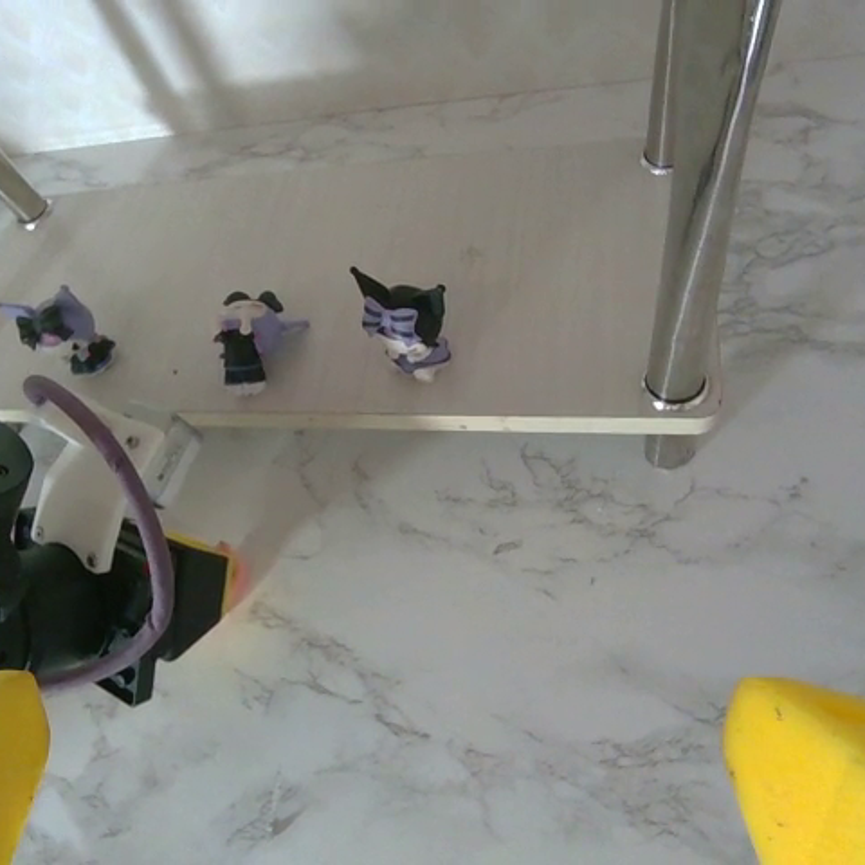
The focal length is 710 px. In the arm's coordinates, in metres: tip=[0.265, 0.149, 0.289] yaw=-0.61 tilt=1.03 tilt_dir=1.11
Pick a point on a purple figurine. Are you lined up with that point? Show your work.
Purple figurine: at (58, 328)
Going straight down, the gripper lands at: (539, 842)
Error right in the picture ~ -0.230 m
Error up in the picture ~ 0.248 m
Picture right, in the arm's axes = (cos(yaw), sin(yaw)) = (cos(-0.61), sin(-0.61)) = (0.820, -0.573)
Picture up, in the arm's axes = (-sin(yaw), cos(yaw)) = (0.573, 0.820)
Move = error right * picture right + error up * picture up = -0.230 * (0.820, -0.573) + 0.248 * (0.573, 0.820) = (-0.046, 0.335) m
New position = tip + move = (0.265, 0.149) + (-0.046, 0.335) = (0.219, 0.484) m
Length of the move = sqrt((-0.046)**2 + 0.335**2) = 0.338 m
Lined up (within 0.02 m)? 0.338 >= 0.02, so no
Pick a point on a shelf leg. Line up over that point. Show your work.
Shelf leg: at (723, 36)
Going straight down, the gripper lands at: (539, 842)
Error right in the picture ~ 0.087 m
Error up in the picture ~ 0.169 m
Picture right, in the arm's axes = (cos(yaw), sin(yaw)) = (cos(-0.61), sin(-0.61)) = (0.820, -0.573)
Picture up, in the arm's axes = (-sin(yaw), cos(yaw)) = (0.573, 0.820)
Move = error right * picture right + error up * picture up = 0.087 * (0.820, -0.573) + 0.169 * (0.573, 0.820) = (0.168, 0.089) m
New position = tip + move = (0.265, 0.149) + (0.168, 0.089) = (0.433, 0.238) m
Length of the move = sqrt(0.168**2 + 0.089**2) = 0.190 m
Already lined up (within 0.02 m)? 0.190 >= 0.02, so no
